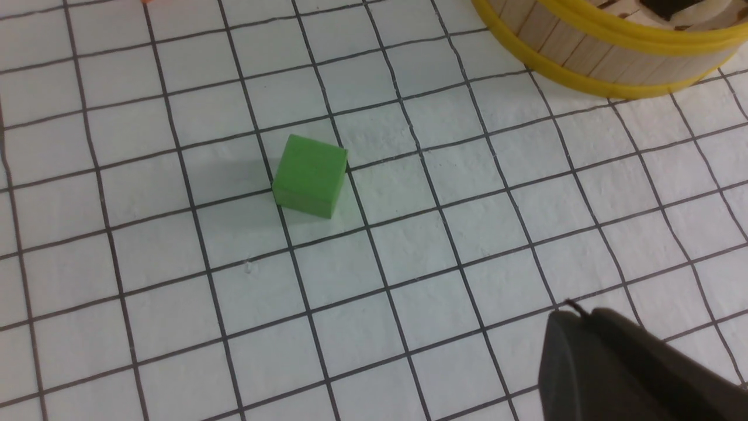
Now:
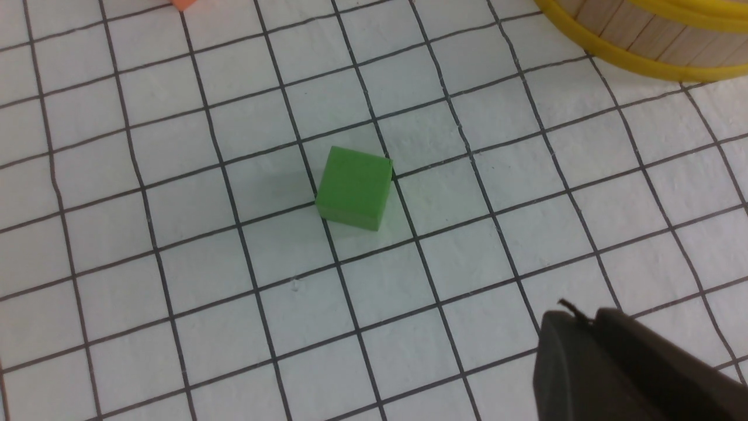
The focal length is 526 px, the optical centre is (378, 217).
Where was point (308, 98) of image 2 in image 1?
[268, 91]
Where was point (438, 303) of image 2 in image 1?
[386, 287]
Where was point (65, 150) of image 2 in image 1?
[18, 128]
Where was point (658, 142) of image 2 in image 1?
[587, 149]
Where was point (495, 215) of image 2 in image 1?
[442, 208]
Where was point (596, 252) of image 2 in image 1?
[531, 245]
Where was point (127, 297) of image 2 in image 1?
[75, 275]
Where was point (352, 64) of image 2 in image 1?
[310, 63]
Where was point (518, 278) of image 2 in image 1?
[460, 266]
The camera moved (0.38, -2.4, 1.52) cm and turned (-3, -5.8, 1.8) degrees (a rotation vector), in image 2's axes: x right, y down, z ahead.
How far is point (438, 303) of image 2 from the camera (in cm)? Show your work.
Same point in image 1: (386, 287)
Lens distortion: small
Corrected for the turn = (386, 287) rotated by (3, 5.8, -1.8) degrees = (441, 258)
Disparity in y = 258 - 303 = -45 px
Pixels from centre = 258 - 217 = 41 px
Depth = (focal length × move down - pixels from centre × move ahead) / disparity = (526 × (-2.4) - 41 × 1.52) / (-45) = (-1262.4 - 62.32) / (-45) = -1324.72 / (-45) = 29.4 cm
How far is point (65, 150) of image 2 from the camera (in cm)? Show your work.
Same point in image 1: (18, 128)
Lens distortion: small
Corrected for the turn = (18, 128) rotated by (3, 5.8, -1.8) degrees = (86, 116)
Disparity in y = 116 - 150 = -34 px
Pixels from centre = 116 - 217 = -101 px
Depth = (focal length × move down - pixels from centre × move ahead) / disparity = (526 × (-2.4) - (-101) × 1.52) / (-34) = (-1262.4 - (-153.52)) / (-34) = -1108.88 / (-34) = 32.6 cm
